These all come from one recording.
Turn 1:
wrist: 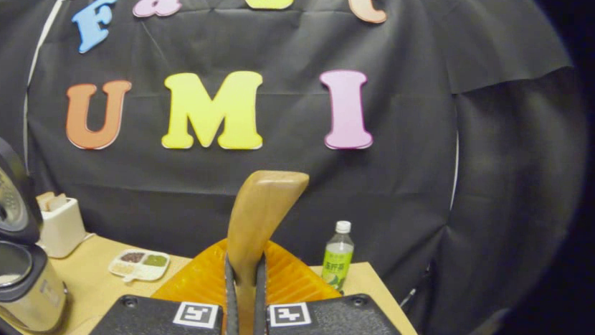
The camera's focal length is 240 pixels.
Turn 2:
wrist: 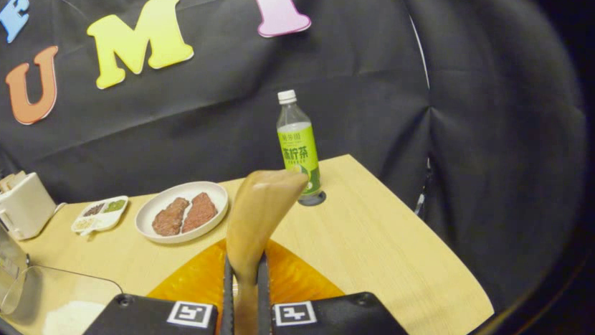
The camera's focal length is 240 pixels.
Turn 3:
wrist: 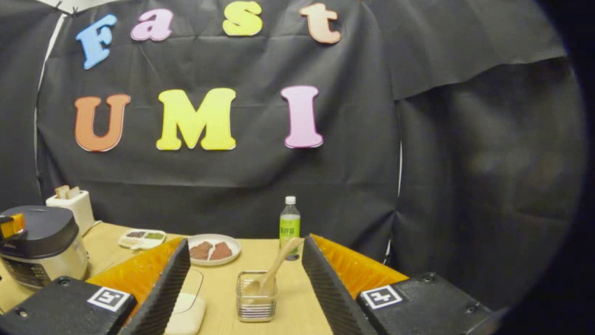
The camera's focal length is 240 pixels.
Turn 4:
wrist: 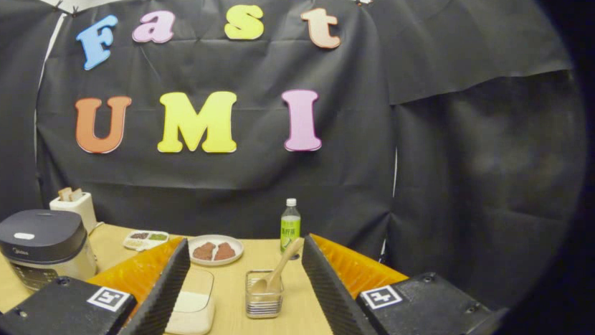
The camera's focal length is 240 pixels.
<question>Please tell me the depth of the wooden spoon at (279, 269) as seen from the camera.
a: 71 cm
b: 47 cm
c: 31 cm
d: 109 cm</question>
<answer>b</answer>
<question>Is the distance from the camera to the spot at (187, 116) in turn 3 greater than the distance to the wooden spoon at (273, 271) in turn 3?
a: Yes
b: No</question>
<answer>a</answer>
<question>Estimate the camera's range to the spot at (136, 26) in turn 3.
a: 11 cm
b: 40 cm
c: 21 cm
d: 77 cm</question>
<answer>d</answer>
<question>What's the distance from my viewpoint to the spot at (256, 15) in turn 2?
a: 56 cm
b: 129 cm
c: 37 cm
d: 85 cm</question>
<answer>a</answer>
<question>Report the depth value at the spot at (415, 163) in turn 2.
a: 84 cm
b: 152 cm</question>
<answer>a</answer>
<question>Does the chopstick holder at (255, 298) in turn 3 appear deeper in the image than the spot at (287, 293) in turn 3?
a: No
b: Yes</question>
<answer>a</answer>
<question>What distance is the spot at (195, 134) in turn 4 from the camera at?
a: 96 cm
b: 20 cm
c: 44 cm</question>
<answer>a</answer>
